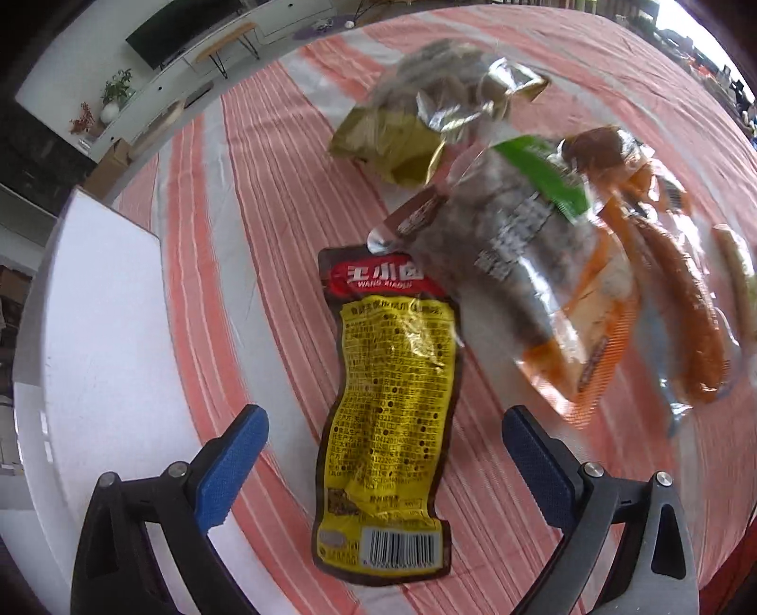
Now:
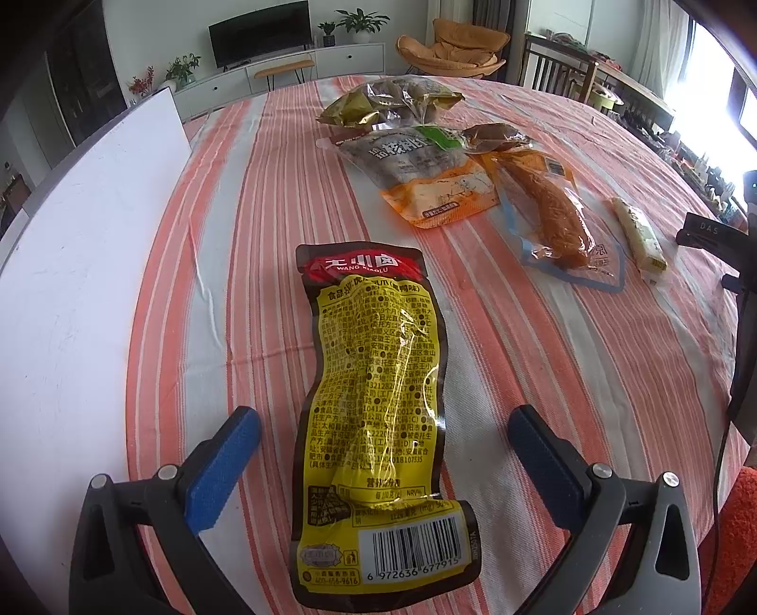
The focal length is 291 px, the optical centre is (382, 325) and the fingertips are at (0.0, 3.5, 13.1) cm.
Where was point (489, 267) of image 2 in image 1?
[635, 435]
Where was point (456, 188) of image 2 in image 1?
[601, 303]
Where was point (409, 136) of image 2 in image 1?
[515, 195]
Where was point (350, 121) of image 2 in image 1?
[406, 177]
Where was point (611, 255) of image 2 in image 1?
[732, 361]
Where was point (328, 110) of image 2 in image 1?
[340, 138]
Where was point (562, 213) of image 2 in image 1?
[708, 337]
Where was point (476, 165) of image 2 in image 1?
[611, 237]
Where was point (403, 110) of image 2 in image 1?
[474, 120]
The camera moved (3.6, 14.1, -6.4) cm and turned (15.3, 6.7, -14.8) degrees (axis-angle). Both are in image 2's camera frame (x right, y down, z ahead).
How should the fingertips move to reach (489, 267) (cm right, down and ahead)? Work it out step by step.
Same point in image 1: (635, 435)
Lens distortion: too large to triangulate
Depth: about 15.2 cm
Right of the camera: about 5.9 cm
Down from the camera: about -3.2 cm
From the fingertips = (right, down, depth) - fingertips = (5.9, -3.2, 15.2) - (0.0, 3.5, 13.1) = (5.9, -6.7, 2.1) cm
Would closing now pinch that exact spot? no
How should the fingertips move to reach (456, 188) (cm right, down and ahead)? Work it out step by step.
Same point in image 1: (601, 303)
Lens distortion: too large to triangulate
Depth: about 18.0 cm
Right of the camera: about 5.1 cm
Down from the camera: about -9.4 cm
From the fingertips = (right, down, depth) - fingertips = (5.1, -9.4, 18.0) - (0.0, 3.5, 13.1) = (5.1, -12.9, 4.9) cm
Would closing now pinch that exact spot? no
